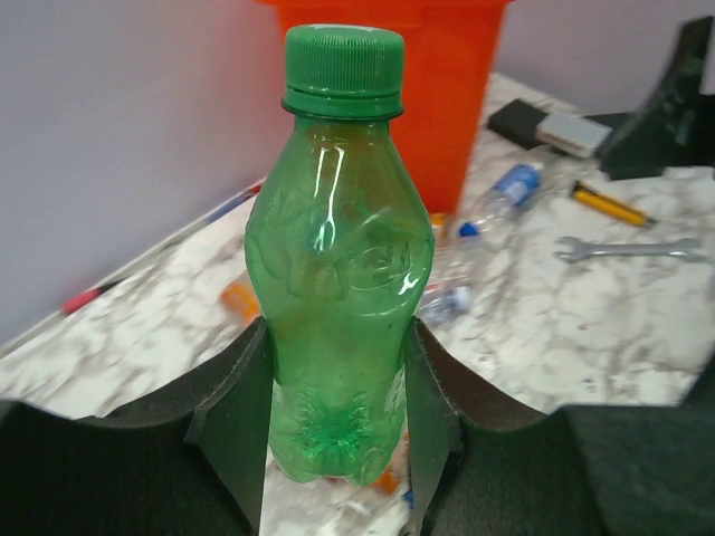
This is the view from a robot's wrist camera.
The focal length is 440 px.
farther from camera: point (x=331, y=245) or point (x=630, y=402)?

Point (x=630, y=402)

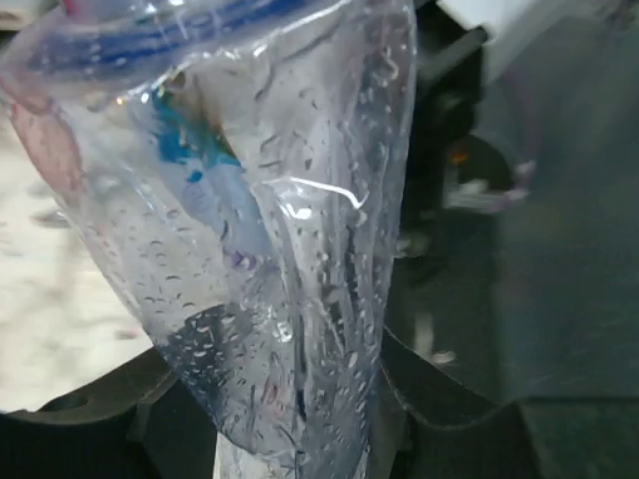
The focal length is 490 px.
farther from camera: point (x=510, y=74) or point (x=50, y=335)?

Point (x=510, y=74)

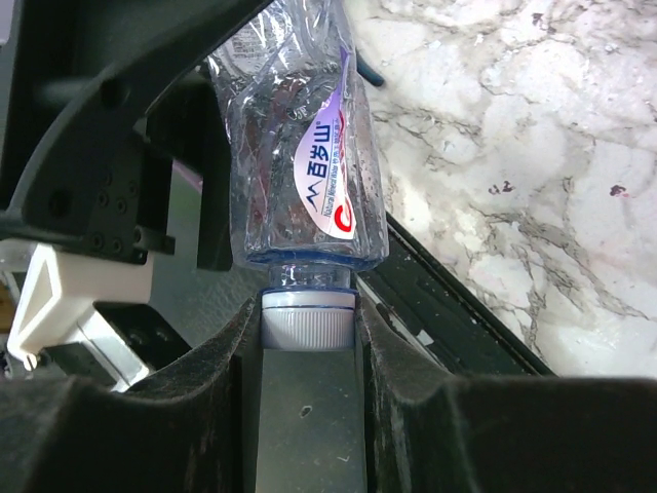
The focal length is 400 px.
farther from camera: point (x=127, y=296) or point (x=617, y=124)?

Point (x=617, y=124)

